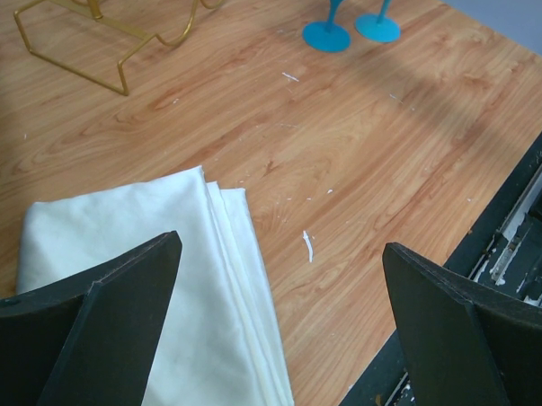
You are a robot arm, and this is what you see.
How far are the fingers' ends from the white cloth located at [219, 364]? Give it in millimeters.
~162 mm
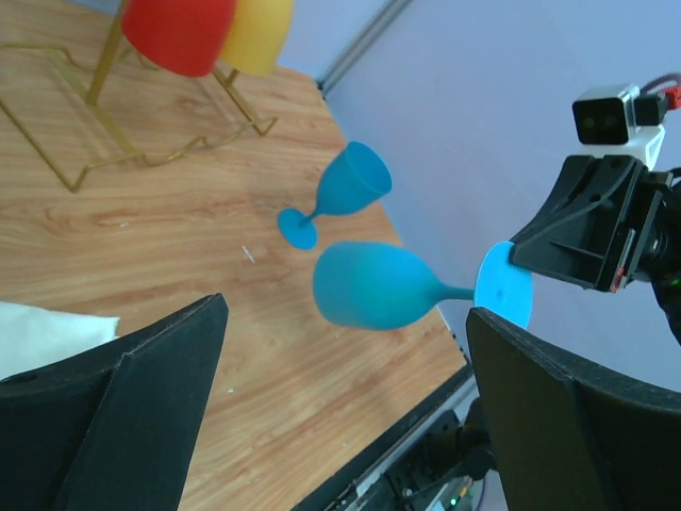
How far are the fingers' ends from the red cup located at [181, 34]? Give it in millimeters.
~314 mm
